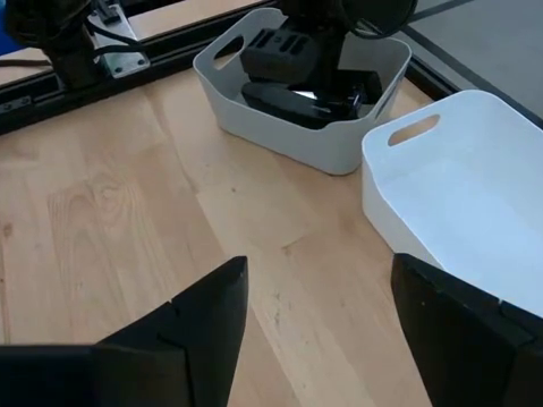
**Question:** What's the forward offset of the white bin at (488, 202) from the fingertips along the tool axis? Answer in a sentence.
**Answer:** Along the gripper's pointing direction, the white bin at (488, 202) lies ahead of the fingertips by 232 mm.

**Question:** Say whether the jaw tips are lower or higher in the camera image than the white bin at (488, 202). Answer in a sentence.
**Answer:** In the camera image, the jaw tips appear lower than the white bin at (488, 202).

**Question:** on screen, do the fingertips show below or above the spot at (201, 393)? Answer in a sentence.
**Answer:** The fingertips appear above the spot at (201, 393) in the frame.

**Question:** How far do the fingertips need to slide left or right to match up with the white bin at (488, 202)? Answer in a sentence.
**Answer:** The off-center distance of the white bin at (488, 202) from the gripper centerline is 186 mm to the right.

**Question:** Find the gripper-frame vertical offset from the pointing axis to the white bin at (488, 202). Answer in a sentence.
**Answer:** The up/down offset of the white bin at (488, 202) from the tool axis, in the end effector's frame, is 64 mm down.

